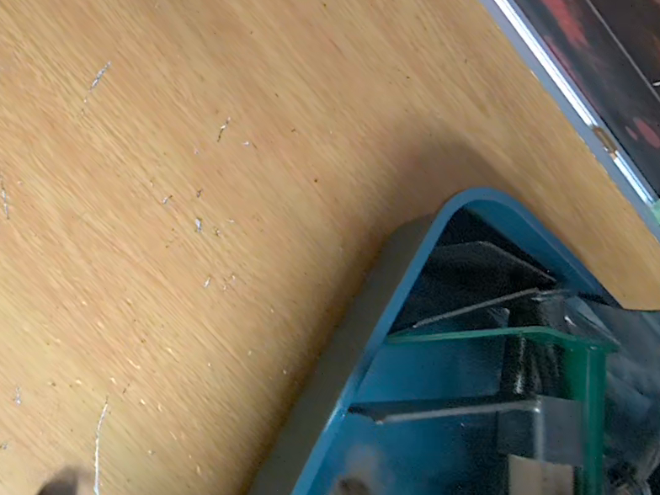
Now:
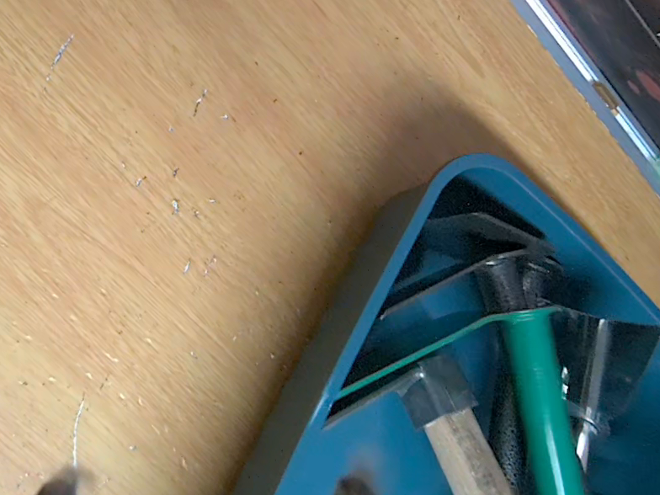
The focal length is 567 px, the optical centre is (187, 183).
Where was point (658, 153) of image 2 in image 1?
[655, 197]
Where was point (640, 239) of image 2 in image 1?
[637, 279]
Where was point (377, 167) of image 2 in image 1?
[387, 197]
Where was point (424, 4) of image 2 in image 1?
[434, 47]
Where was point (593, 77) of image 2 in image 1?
[592, 122]
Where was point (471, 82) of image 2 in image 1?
[477, 122]
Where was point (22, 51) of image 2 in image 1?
[63, 75]
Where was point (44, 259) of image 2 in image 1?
[75, 268]
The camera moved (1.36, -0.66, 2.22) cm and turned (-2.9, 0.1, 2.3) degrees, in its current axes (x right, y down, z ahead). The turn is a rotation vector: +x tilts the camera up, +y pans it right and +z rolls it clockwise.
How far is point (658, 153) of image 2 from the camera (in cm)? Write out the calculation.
Same point in image 1: (655, 197)
Lens distortion: small
Without the rotation = (655, 197) rotated by (2.9, -0.1, -2.3) degrees = (653, 150)
Shift in x = 653 - 658 = -5 px, too small to triangulate
Depth by eye ~ 49.9 cm
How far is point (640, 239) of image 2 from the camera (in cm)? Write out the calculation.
Same point in image 1: (637, 279)
Lens distortion: small, but non-square pixels can throw off triangulation
Depth by eye ~ 47.5 cm
